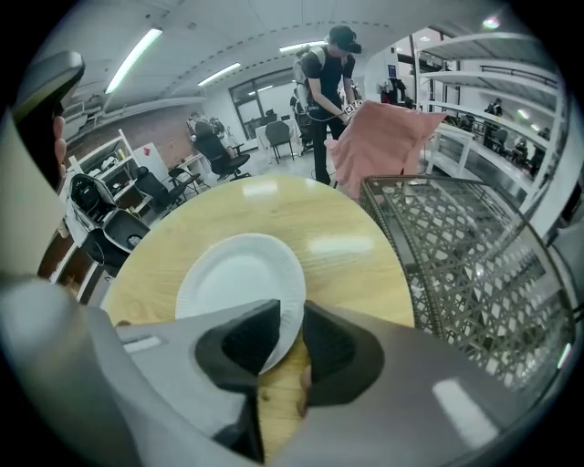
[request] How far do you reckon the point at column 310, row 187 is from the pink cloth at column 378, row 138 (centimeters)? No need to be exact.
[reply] 59
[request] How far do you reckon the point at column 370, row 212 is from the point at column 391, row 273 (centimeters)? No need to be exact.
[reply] 20
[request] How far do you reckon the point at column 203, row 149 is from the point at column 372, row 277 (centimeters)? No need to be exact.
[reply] 258
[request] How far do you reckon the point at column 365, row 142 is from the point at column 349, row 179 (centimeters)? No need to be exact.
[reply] 29
